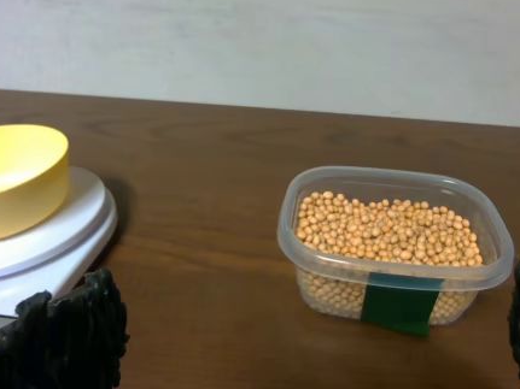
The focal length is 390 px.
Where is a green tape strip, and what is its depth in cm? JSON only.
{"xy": [398, 306], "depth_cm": 26.7}
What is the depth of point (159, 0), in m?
0.55
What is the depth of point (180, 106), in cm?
63.0
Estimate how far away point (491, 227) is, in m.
0.29
